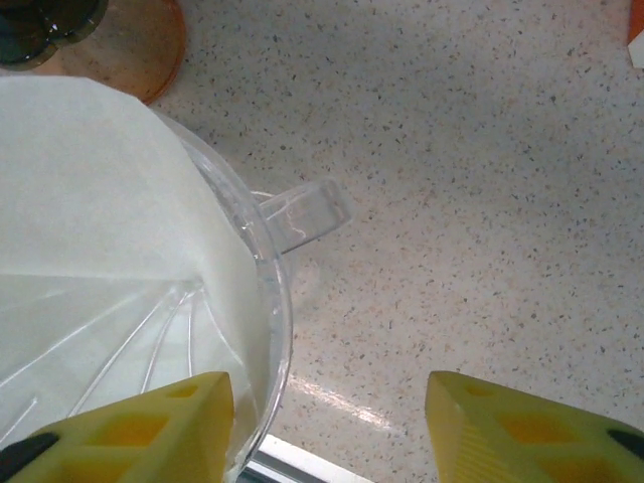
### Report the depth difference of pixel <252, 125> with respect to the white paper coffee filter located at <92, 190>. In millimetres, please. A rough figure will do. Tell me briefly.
171 mm behind.

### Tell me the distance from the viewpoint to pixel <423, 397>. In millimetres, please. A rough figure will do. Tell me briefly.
270 mm or so.

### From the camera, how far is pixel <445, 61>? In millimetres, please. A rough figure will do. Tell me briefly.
261 mm or so.

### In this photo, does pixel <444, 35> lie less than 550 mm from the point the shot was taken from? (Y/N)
Y

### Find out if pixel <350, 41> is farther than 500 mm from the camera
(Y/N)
N

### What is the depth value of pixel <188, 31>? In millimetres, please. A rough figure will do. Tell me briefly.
Looks like 272 mm.

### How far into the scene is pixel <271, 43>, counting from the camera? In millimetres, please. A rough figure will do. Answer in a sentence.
It's about 269 mm away.

